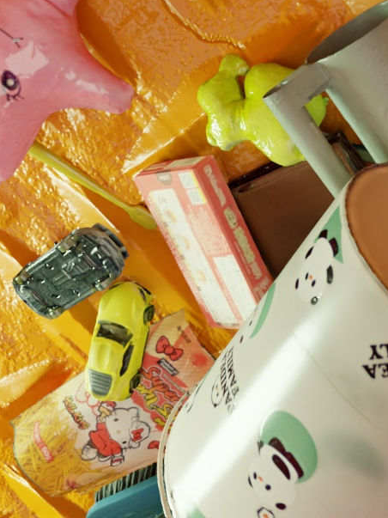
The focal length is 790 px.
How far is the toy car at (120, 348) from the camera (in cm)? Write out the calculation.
Edges: (133, 282), (104, 400)
True span ≈ 10.6 cm
Span in the image = √((133 - 104)² + (400 - 282)²) = 122 px
Depth = focal length · true span / span in the image = 790 · 10.6 / 122 = 68.6 cm
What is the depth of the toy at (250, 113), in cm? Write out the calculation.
Edges: (197, 91), (321, 123)
True span ≈ 9.5 cm
Span in the image = √((321 - 197)² + (123 - 91)²) = 128 px
Depth = focal length · true span / span in the image = 790 · 9.5 / 128 = 58.6 cm
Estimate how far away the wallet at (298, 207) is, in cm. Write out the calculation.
Edges: (247, 225), (370, 163)
True span ≈ 11.0 cm
Span in the image = √((370 - 247)² + (225 - 163)²) = 138 px
Depth = focal length · true span / span in the image = 790 · 11.0 / 138 = 63.0 cm
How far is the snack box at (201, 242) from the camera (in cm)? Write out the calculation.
Edges: (159, 163), (240, 326)
True span ≈ 14.9 cm
Span in the image = √((240 - 159)² + (326 - 163)²) = 182 px
Depth = focal length · true span / span in the image = 790 · 14.9 / 182 = 64.7 cm
